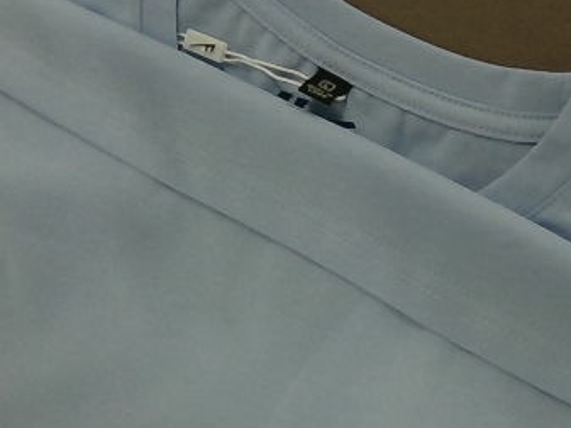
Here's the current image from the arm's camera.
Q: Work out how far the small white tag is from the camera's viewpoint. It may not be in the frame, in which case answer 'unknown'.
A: 309 millimeters.
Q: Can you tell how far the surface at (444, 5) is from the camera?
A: 274 millimeters.
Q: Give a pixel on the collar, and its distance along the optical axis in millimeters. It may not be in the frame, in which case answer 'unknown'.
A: (399, 68), 281 millimeters
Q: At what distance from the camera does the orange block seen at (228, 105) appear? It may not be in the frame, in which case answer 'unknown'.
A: unknown
